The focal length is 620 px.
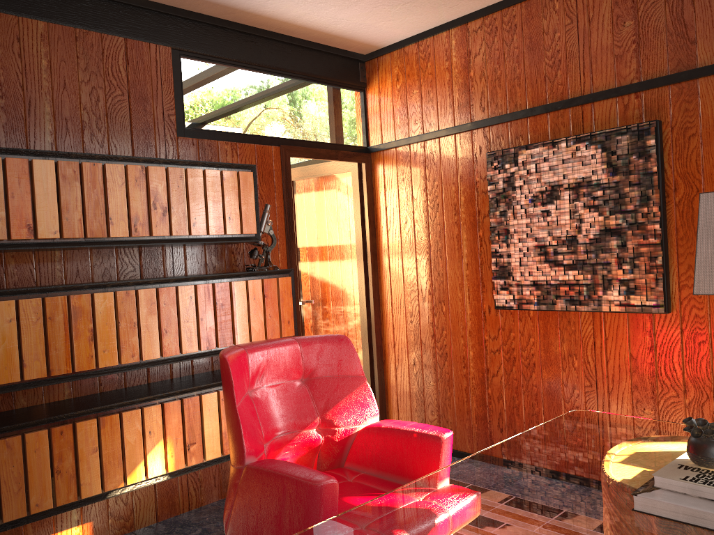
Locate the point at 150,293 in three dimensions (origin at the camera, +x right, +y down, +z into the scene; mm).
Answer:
(-908, 115, 2715)

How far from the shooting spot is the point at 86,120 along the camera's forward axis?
286cm

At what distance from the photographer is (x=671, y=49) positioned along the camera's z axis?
9.01 ft

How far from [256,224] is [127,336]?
86 centimetres

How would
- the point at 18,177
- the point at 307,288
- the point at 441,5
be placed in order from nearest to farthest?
the point at 18,177 → the point at 441,5 → the point at 307,288

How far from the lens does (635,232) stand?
2851 mm

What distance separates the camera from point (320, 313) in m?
4.41

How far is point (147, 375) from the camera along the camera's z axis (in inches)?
119

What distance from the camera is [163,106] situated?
3.12 m

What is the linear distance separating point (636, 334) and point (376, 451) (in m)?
1.49

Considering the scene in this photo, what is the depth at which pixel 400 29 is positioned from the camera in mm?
3670

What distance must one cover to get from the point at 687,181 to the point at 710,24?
0.66 meters

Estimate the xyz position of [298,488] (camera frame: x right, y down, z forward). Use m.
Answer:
(-0.16, 0.60, 1.69)

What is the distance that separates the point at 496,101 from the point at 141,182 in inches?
75.9

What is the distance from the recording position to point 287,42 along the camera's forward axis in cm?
366

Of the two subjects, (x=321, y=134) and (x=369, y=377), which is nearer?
(x=321, y=134)

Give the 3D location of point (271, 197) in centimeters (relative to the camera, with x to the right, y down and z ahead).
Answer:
(-49, -40, 357)

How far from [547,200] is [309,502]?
6.85 ft

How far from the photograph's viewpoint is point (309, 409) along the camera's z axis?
2.29 m

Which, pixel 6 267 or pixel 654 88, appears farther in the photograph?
pixel 654 88

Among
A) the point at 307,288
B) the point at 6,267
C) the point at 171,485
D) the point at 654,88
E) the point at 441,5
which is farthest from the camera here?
the point at 307,288

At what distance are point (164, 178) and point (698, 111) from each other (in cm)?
236
